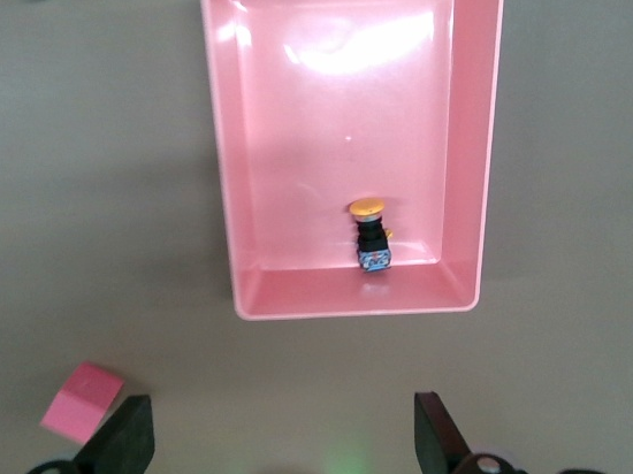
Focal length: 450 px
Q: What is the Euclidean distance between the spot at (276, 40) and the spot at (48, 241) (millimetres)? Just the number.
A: 351
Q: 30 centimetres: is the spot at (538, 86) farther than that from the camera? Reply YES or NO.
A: YES
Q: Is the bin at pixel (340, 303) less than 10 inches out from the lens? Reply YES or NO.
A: NO
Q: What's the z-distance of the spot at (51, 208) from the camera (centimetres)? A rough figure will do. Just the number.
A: 51
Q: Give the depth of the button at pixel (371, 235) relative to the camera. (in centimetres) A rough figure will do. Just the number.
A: 50
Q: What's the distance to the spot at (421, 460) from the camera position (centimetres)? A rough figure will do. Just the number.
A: 14
